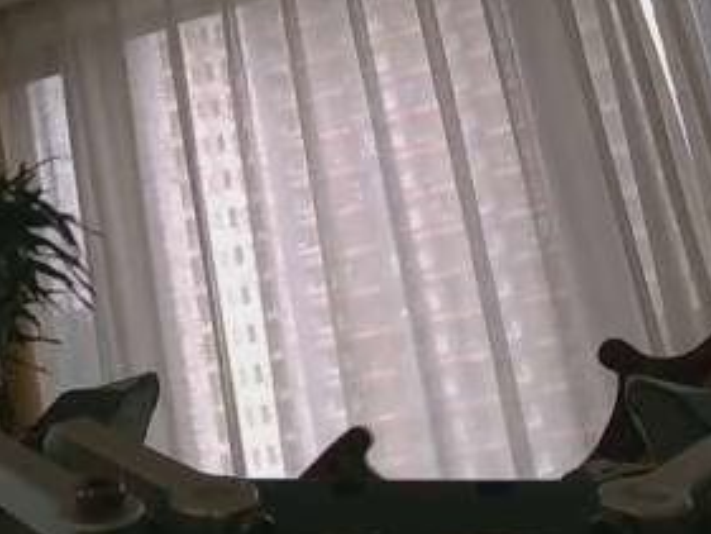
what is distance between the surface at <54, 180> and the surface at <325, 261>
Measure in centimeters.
91.8
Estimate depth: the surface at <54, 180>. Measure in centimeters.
301.3
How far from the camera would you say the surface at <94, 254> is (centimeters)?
294.5
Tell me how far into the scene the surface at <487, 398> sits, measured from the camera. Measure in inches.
101.6
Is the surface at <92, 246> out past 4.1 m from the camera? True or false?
False
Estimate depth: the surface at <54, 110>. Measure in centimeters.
304.0
